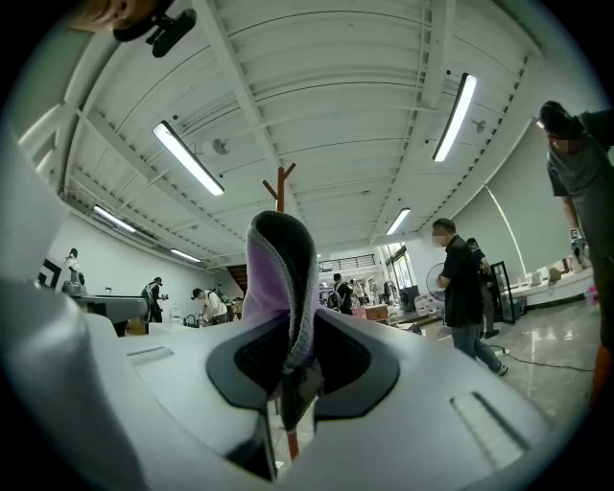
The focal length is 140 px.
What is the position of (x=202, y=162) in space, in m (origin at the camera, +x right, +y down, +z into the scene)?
(-1.424, -1.064, 1.582)

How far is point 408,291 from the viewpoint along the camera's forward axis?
4067 mm

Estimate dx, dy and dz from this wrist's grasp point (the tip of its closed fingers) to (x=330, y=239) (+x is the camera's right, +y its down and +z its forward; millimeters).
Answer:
(679, -87, 4051)

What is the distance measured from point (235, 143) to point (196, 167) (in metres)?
0.542

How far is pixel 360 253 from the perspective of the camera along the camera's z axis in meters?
4.251

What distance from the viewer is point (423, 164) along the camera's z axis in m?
1.827

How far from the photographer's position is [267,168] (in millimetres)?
1855

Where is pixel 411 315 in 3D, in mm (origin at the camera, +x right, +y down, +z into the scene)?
(3017, 2175, 3408)

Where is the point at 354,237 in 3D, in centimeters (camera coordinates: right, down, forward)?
(138.8, -9.1, 414.1)

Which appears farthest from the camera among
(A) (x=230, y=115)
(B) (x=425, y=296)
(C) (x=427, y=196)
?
(B) (x=425, y=296)

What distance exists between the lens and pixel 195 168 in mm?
1318

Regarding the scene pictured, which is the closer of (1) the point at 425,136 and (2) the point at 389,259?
(1) the point at 425,136

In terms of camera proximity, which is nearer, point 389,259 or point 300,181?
point 300,181

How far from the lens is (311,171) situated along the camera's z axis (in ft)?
6.500

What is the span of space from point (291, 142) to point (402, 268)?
16.233 feet

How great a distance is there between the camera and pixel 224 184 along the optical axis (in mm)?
2011

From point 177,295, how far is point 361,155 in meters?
5.651

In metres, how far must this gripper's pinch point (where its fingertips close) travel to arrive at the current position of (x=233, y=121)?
1.903

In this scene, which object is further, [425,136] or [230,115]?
[425,136]

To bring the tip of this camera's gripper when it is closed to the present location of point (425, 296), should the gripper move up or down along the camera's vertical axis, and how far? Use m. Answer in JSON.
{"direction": "down", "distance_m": 1.552}

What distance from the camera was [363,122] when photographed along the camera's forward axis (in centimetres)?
133.3

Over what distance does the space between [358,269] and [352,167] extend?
306.0 cm

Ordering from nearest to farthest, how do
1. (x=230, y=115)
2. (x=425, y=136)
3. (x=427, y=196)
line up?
(x=230, y=115), (x=425, y=136), (x=427, y=196)

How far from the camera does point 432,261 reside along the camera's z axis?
11.001 feet

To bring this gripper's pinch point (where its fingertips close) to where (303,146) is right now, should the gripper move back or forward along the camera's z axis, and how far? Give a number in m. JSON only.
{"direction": "forward", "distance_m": 1.507}

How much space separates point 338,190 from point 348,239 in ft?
7.118

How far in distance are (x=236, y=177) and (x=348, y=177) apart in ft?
5.640
